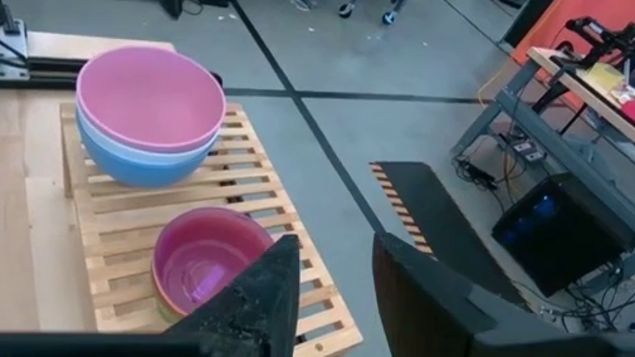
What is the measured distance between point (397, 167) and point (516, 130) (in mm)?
914

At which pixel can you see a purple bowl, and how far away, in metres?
(210, 259), 0.406 metres

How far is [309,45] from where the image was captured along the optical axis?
3141mm

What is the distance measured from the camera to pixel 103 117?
0.42 meters

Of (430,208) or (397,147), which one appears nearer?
(430,208)

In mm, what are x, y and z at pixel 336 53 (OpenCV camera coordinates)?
(143, -991, 3234)

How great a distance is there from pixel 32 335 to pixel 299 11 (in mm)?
3758

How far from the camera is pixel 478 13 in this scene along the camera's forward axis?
18.940 feet

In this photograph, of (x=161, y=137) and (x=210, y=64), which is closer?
(x=161, y=137)

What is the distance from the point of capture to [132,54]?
424 millimetres

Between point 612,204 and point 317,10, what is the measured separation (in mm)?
2710

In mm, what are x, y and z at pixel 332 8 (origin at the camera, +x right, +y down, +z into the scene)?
(135, -1604, 3835)

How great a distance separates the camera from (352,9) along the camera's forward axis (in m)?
3.79

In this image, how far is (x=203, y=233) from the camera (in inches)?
15.93

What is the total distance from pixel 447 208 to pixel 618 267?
85.7 centimetres

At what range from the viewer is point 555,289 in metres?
2.19

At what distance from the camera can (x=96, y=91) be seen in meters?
0.41

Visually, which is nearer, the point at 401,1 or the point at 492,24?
the point at 401,1
